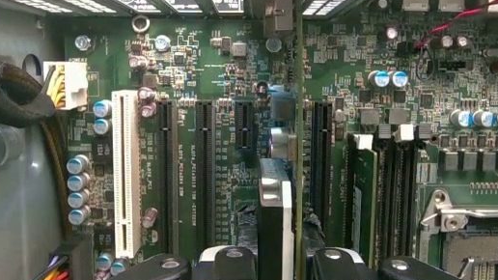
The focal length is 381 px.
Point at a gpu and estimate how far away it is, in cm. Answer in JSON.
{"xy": [276, 241], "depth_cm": 12.7}
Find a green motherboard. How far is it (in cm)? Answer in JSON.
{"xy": [190, 62], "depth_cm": 20.1}
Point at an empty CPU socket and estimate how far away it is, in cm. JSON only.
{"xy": [489, 241], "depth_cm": 21.0}
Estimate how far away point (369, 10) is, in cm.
19.9
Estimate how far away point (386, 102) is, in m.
0.20
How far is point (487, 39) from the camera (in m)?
0.20
